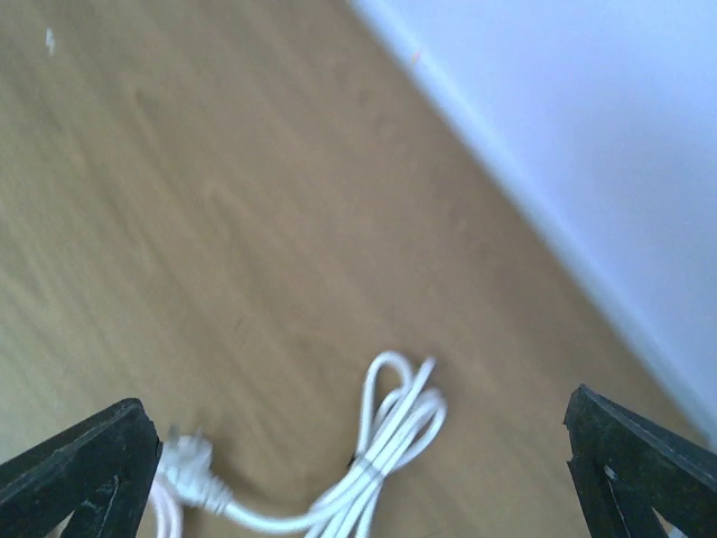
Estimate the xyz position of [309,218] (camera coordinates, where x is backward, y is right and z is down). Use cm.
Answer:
(-36.9, -4.2, -4.4)

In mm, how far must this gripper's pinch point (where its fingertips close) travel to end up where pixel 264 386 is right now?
246

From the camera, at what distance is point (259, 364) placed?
32.9 cm

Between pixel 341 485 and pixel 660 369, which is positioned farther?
pixel 660 369

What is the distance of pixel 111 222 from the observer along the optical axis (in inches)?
13.05

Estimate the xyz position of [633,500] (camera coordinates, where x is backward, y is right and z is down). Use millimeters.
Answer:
(-79, 50, 42)

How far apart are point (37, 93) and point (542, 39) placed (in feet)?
1.31

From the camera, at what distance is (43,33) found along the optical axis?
359 millimetres

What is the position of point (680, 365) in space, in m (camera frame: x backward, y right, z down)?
(-0.411, 0.304, 0.090)

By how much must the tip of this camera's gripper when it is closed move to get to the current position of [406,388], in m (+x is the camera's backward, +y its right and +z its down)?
(-0.243, 0.035, 0.058)

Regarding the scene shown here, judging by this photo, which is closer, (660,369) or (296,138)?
(296,138)

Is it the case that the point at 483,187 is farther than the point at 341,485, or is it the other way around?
the point at 483,187

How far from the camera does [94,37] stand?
368 millimetres

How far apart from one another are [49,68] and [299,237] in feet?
0.80

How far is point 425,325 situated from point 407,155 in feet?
0.52

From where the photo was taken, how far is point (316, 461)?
1.048 feet

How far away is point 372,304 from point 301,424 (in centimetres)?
10.8

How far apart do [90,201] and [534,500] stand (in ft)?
1.38

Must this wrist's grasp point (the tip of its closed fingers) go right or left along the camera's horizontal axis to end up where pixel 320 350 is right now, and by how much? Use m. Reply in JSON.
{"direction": "left", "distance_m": 0.031}

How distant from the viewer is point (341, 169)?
0.39 metres

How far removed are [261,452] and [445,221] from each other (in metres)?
0.24

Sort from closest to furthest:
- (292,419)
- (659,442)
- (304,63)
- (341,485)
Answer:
(659,442) → (341,485) → (292,419) → (304,63)

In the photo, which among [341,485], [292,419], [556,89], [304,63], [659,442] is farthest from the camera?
[304,63]

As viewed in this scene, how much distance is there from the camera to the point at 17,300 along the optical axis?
30.3 centimetres

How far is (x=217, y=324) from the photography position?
0.33 metres

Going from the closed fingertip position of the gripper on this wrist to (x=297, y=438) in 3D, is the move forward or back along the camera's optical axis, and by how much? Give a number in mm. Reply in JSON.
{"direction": "forward", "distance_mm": 225}

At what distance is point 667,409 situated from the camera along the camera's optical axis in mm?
400
